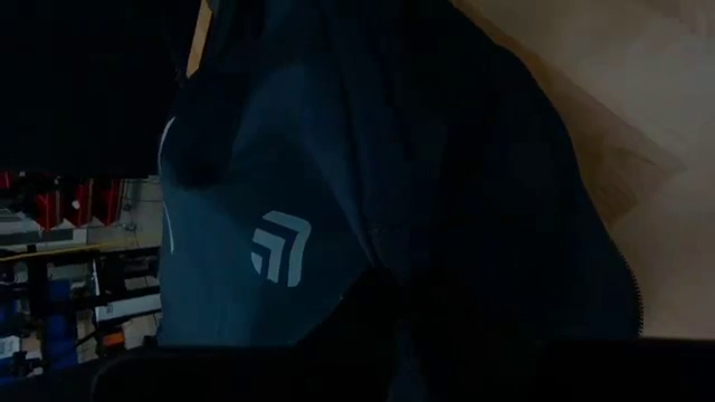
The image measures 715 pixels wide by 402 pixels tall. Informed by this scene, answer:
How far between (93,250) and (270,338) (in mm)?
3690

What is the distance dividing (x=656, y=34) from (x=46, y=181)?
253.3cm

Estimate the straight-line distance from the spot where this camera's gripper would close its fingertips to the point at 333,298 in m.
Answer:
0.032

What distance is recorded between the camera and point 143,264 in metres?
3.297

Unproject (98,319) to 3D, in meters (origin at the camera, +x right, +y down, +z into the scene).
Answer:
(-2.175, 0.965, 2.979)

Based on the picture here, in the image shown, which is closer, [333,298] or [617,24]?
[333,298]

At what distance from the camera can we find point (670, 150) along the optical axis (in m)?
0.178

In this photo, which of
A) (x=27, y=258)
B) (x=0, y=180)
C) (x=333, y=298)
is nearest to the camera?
(x=333, y=298)

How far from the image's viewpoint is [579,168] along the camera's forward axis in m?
0.208

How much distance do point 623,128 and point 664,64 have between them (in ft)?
0.112

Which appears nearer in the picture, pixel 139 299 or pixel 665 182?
pixel 665 182

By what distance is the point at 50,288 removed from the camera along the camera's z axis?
8.974 ft

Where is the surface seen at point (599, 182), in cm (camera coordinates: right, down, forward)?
(13.4, -1.2, 20.1)

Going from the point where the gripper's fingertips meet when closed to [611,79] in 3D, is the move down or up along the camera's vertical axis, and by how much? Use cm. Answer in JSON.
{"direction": "up", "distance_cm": 8.7}

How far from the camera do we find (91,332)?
122.85 inches

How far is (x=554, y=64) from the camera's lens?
21.6cm

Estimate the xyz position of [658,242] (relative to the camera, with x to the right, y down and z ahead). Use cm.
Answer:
(15.2, 2.0, 18.3)

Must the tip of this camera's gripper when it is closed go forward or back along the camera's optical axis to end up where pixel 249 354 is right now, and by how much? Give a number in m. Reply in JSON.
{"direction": "back", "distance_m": 0.076}

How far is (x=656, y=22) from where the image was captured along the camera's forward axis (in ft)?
0.591

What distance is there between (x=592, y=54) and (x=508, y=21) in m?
0.060

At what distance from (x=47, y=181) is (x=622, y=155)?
2521 millimetres

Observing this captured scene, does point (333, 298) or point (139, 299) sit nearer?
point (333, 298)

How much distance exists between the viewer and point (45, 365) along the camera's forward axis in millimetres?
2784

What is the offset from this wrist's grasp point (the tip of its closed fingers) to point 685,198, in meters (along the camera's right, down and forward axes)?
(0.149, -0.022, 0.065)

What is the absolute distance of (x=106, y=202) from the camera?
3842 millimetres

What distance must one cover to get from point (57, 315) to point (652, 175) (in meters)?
3.726

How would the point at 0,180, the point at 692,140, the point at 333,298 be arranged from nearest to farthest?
1. the point at 333,298
2. the point at 692,140
3. the point at 0,180
